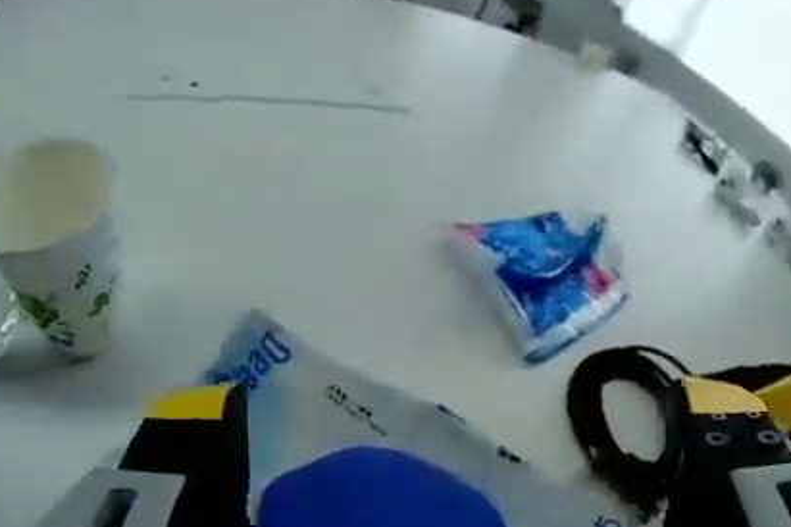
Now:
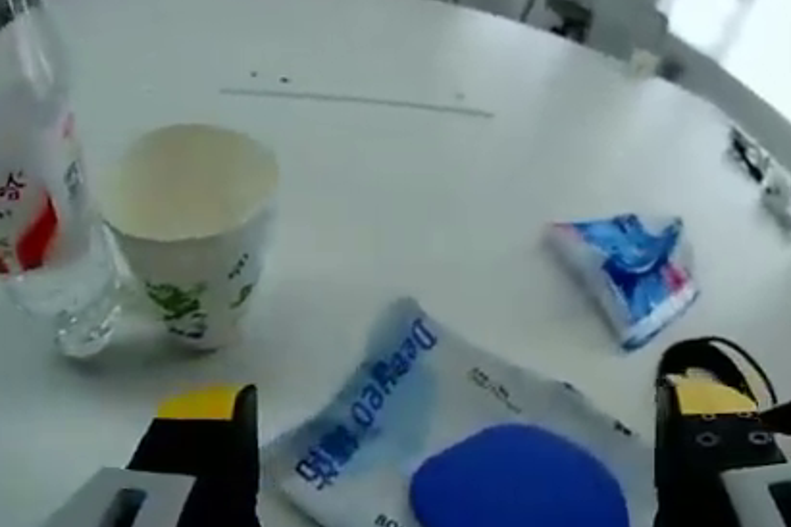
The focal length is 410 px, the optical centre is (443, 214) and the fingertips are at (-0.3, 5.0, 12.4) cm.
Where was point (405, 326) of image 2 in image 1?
[253, 337]
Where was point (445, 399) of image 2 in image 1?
[300, 416]
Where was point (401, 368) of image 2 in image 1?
[249, 382]
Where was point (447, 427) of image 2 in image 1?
[301, 447]
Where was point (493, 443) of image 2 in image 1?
[350, 466]
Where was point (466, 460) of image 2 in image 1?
[320, 483]
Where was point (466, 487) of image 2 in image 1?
[320, 512]
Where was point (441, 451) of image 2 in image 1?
[290, 471]
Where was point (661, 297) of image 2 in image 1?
[579, 302]
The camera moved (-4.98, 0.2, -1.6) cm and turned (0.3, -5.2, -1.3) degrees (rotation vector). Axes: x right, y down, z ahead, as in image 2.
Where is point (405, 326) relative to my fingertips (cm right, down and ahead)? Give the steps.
Match in image 1: (253, 337)
Lens distortion: too large to triangulate
Estimated depth ≈ 17.5 cm
Right of the camera = (x − centre x) × depth ÷ focal length = (405 − 443) × 17.5 ÷ 410 = -1.6 cm
Down from the camera = (y − centre y) × depth ÷ focal length = (326 − 214) × 17.5 ÷ 410 = 4.8 cm
Offset = (right, down, depth) − fingertips = (-1.6, 4.8, 17.5) − (-0.3, 5.0, 12.4) = (-1.3, -0.2, 5.1) cm
Between the fingers? no
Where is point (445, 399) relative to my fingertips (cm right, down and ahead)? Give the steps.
Match in image 1: (300, 416)
Lens distortion: too large to triangulate
Estimated depth ≈ 17.0 cm
Right of the camera ≈ 0.1 cm
Down from the camera ≈ 8.2 cm
Offset = (right, down, depth) − fingertips = (0.1, 8.2, 17.0) − (-0.3, 5.0, 12.4) = (0.4, 3.2, 4.6) cm
Between the fingers? no
